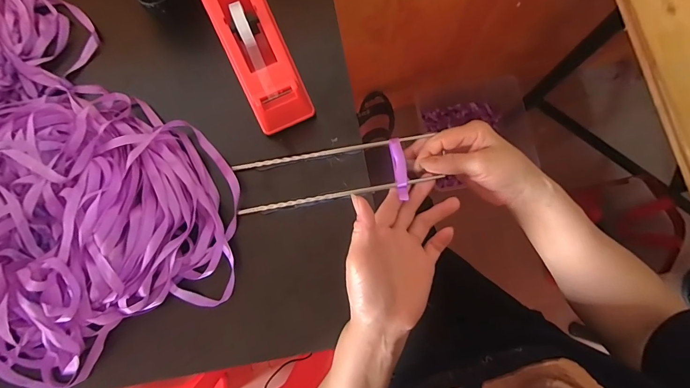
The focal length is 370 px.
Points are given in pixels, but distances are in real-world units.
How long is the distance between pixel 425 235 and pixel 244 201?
199 mm

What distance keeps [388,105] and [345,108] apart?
62.8 centimetres

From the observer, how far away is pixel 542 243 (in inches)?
15.82

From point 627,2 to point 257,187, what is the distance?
0.501 m

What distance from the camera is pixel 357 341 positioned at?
1.099 ft

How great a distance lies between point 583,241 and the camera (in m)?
0.369

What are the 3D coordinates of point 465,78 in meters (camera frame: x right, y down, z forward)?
(0.365, -0.348, 1.105)

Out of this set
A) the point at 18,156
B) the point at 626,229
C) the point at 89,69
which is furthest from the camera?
the point at 626,229

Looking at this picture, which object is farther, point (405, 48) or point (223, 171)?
point (405, 48)

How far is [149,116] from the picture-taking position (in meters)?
0.406

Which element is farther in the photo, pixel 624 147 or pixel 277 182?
pixel 624 147

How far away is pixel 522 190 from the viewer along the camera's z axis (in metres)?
0.371

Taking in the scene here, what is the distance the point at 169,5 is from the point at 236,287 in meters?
0.336

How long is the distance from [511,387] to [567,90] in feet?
4.073

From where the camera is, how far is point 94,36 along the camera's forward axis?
1.434 ft

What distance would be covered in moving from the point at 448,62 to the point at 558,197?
0.747 meters

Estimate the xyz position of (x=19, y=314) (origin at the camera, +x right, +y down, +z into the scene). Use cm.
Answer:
(-30.2, 11.2, 34.0)

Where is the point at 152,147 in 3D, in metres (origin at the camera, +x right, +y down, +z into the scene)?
(-0.201, -0.049, 0.382)

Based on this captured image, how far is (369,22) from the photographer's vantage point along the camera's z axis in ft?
2.402

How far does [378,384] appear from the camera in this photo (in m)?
0.343

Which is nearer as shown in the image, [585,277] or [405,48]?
[585,277]

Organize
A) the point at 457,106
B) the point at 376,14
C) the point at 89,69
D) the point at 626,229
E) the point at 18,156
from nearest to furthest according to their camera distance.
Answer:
the point at 18,156 < the point at 89,69 < the point at 376,14 < the point at 626,229 < the point at 457,106

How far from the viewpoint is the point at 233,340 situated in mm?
371
